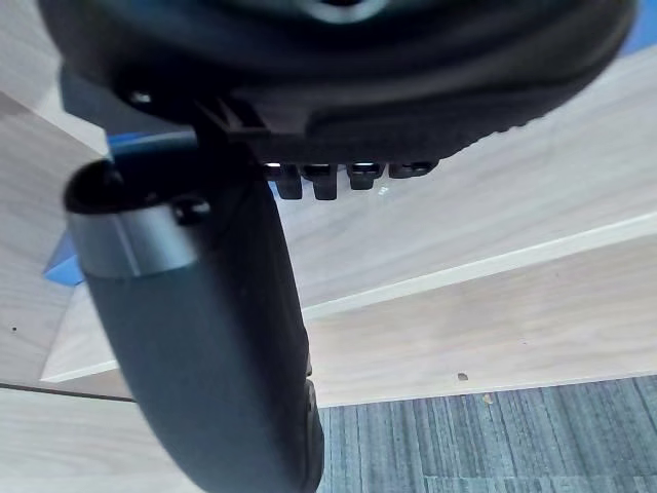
- Would you say point (591, 476) lies more than 1 m from where the camera is?
= no
- Tell me how far into the scene point (81, 267) sits, measured from the camera. (Unit: meters) No need to be exact. Just the number.
= 0.05
- point (294, 459) further from lens than point (329, 257)
= no
- How far is point (554, 413) away from point (591, 476)? (Unit: meters) No need to be exact. Just the number.
= 0.08
- Relative to the camera, is point (228, 426) nearer than point (583, 383)?
= yes
- Is point (554, 413) nearer than 0.7 m to the camera or not?
= yes
